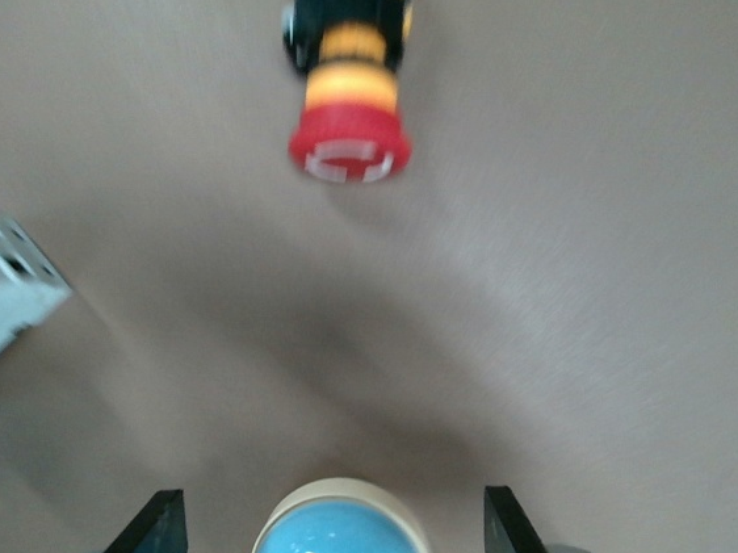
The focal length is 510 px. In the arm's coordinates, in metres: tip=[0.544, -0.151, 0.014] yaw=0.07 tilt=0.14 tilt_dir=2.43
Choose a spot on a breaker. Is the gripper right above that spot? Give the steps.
Breaker: pixel (4, 287)
Going straight down, the gripper lands at: (338, 488)
Offset right in the image ≈ -0.100 m
Offset up in the image ≈ 0.069 m
Image right, in the arm's axes = (cos(yaw), sin(yaw)) = (cos(0.07), sin(0.07)) = (0.998, 0.070)
Image up, in the arm's axes = (-sin(yaw), cos(yaw)) = (-0.070, 0.998)
Move = offset right · image right + offset up · image up = -0.100 · (0.998, 0.070) + 0.069 · (-0.070, 0.998) = (-0.105, 0.062) m
Target = tip + move = (0.544, -0.151) + (-0.105, 0.062) = (0.439, -0.089) m
Distance to move = √((-0.105)² + 0.062²) = 0.122 m
Lined up (within 0.02 m)? 0.122 ≥ 0.02, so no
